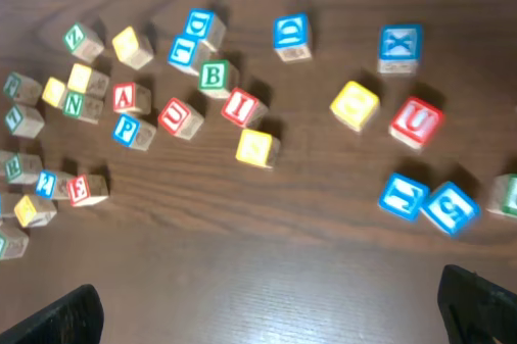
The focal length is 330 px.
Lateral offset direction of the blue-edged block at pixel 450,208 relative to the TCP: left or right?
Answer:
Right, that's it.
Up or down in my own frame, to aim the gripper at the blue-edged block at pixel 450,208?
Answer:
The gripper should go down.
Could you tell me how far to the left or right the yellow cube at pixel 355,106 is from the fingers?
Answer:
Probably 8.1 centimeters right.
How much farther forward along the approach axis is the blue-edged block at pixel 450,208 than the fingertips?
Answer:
About 15.2 centimeters.
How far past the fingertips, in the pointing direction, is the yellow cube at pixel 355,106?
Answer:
I'd say 21.4 centimeters.
